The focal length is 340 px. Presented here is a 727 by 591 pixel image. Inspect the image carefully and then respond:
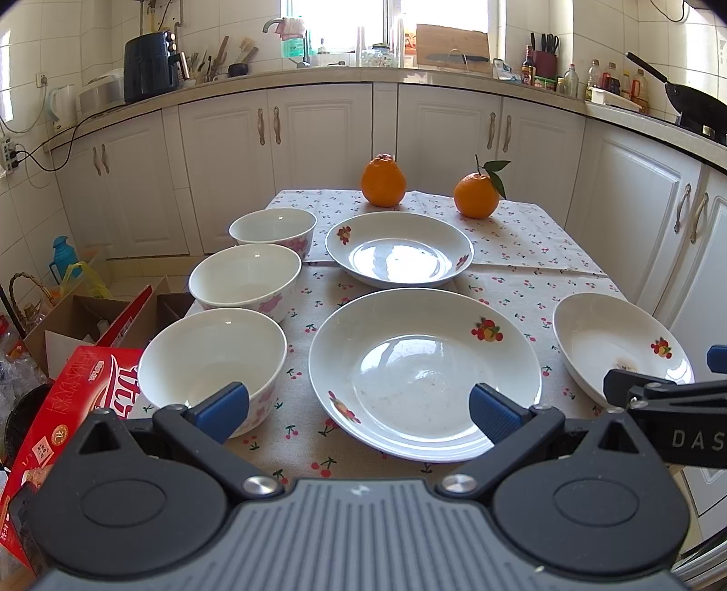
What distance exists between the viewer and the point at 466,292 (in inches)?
14.83

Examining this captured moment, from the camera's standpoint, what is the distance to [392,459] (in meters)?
0.21

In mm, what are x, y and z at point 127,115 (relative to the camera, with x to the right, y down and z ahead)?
(-959, -785, 981)

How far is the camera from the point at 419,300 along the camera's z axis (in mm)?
324

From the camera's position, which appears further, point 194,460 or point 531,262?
point 531,262

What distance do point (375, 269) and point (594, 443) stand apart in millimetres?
357

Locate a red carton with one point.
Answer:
(59,417)

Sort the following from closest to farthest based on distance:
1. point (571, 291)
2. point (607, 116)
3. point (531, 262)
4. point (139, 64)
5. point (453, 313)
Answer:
point (453, 313) → point (571, 291) → point (531, 262) → point (607, 116) → point (139, 64)

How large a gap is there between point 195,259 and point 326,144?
31.37 inches

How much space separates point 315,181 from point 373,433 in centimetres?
115.9

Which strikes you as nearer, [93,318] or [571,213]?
[93,318]

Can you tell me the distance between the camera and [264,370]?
25.0 cm

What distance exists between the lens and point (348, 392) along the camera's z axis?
0.26 m

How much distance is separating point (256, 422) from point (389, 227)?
34.2cm

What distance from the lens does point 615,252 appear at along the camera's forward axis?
36.18 inches

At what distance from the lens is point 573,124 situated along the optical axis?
3.231 ft

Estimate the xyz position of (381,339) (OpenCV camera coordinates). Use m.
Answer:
(0.019, 0.030, 0.305)

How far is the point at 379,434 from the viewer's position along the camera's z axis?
22.2 centimetres
